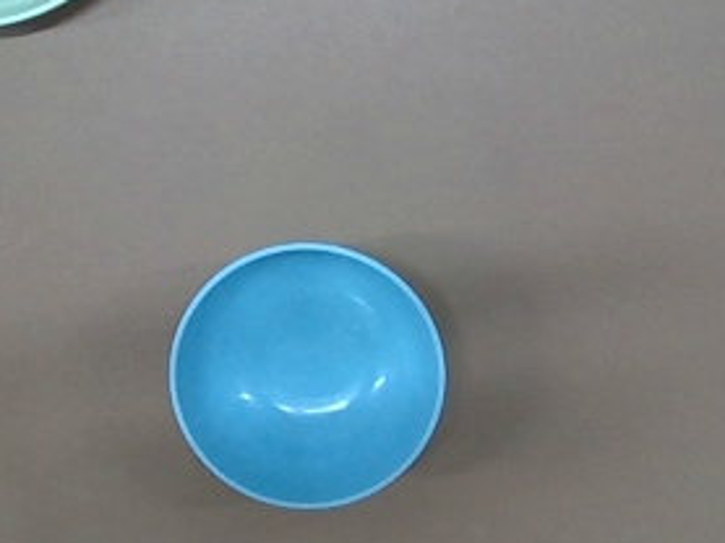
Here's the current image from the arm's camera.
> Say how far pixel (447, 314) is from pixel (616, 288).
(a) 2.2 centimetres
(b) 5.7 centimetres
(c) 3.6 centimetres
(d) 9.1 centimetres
(d)
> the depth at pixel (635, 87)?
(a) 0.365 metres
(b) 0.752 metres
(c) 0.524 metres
(c)
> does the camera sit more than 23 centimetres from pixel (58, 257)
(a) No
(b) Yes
(b)
